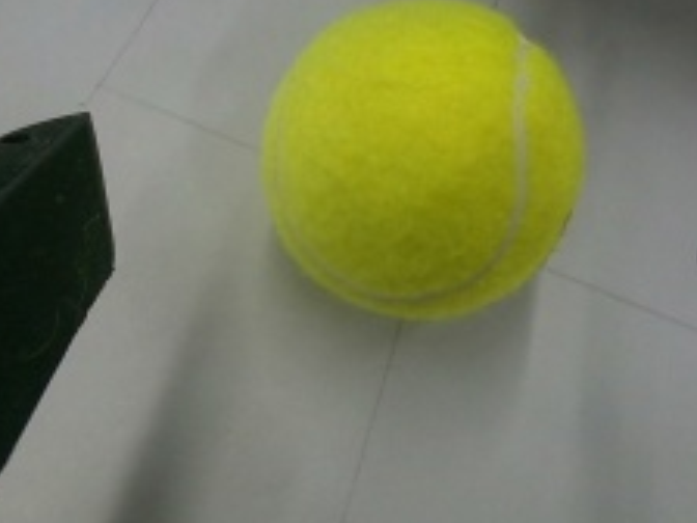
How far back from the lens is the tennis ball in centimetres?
11.6cm
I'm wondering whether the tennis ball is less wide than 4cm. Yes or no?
no
